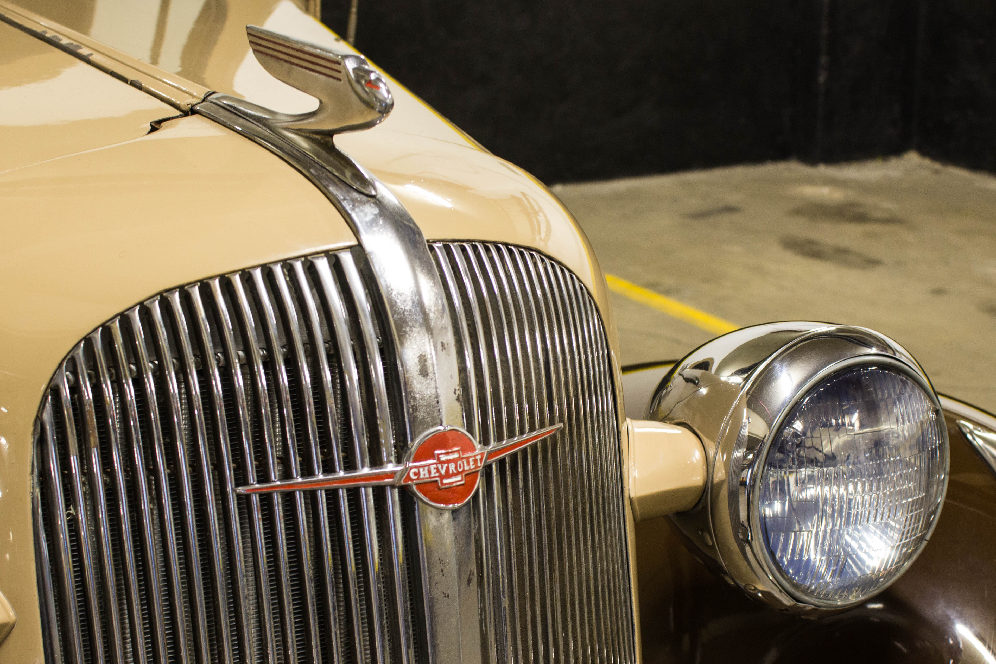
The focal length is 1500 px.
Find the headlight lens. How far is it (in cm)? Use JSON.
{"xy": [852, 484], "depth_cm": 120.8}
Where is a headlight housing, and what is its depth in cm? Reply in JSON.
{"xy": [810, 460], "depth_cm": 121.0}
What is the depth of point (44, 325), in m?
0.956
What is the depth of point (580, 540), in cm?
116.0
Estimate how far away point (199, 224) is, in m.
1.003
